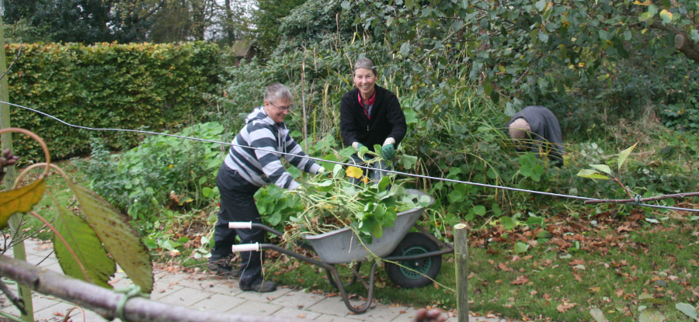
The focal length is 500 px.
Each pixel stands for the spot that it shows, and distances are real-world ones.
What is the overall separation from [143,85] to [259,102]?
3.87 metres

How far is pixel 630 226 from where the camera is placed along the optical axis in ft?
15.6

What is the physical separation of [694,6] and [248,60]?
417 inches

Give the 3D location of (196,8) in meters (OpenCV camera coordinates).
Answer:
(-6.11, -6.10, 19.95)

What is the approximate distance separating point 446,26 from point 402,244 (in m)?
1.68

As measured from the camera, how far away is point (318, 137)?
6.28 metres

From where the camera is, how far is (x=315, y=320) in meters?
3.50

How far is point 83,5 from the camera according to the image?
17.8 metres

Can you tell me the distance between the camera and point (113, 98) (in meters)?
9.28

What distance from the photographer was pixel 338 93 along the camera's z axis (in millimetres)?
6547

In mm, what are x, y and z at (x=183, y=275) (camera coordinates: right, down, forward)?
(-1485, 1022, 4461)

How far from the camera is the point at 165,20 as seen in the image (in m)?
19.2

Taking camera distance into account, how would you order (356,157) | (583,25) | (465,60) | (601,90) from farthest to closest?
(601,90), (356,157), (465,60), (583,25)

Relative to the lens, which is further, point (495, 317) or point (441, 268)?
point (441, 268)

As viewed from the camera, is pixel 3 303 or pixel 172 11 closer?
pixel 3 303

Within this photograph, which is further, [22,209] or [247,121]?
[247,121]

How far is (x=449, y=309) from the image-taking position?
358 centimetres

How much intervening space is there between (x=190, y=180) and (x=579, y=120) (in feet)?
18.3

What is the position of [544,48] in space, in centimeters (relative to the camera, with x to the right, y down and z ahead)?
(130, -75, 330)

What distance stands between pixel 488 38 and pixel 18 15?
18641 millimetres

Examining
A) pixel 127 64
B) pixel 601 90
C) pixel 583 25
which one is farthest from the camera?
pixel 127 64

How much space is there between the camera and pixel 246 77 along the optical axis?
24.7 ft

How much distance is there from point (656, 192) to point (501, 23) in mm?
2975
